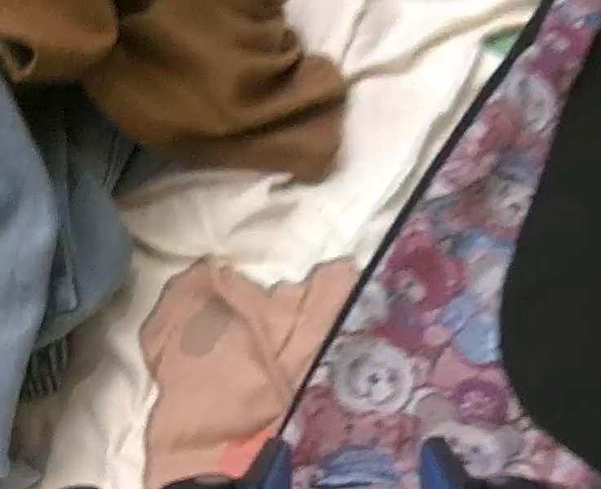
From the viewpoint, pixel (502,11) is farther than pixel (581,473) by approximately one hundred seventy-four millimetres.
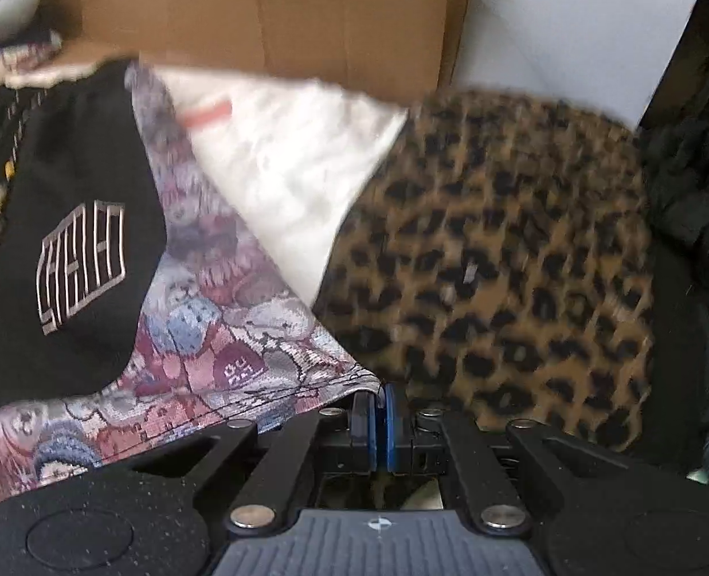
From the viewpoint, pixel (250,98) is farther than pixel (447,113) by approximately one hundred forty-five millimetres.
